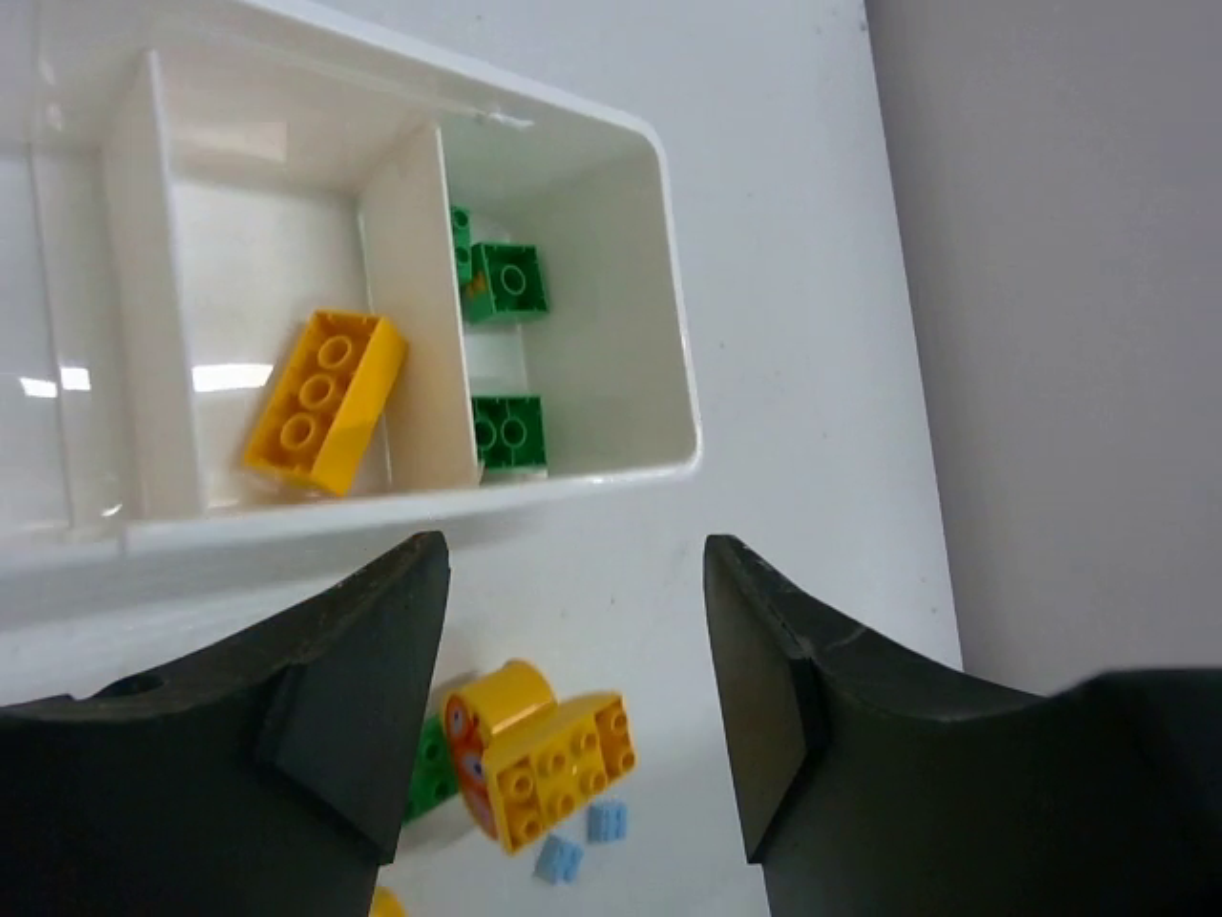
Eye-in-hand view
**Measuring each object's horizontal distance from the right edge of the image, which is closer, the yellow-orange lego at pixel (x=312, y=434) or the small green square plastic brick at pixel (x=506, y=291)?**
the small green square plastic brick

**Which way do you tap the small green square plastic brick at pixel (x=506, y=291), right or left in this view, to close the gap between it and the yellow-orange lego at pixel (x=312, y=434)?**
left

